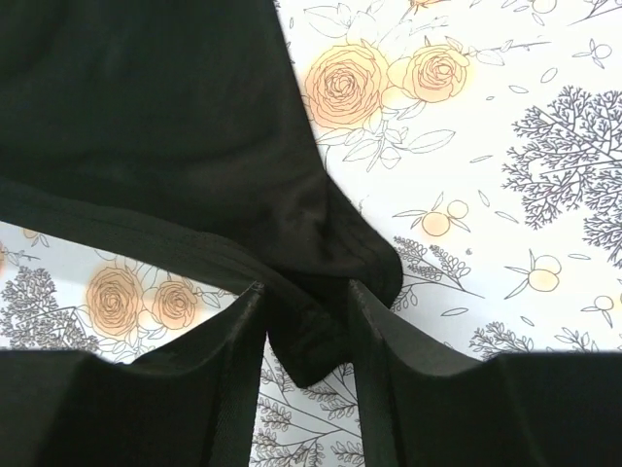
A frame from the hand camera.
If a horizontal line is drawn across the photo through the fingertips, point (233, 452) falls below it.
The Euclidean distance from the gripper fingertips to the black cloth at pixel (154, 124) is 4.9 inches.
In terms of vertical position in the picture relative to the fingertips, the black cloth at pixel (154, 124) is further up.
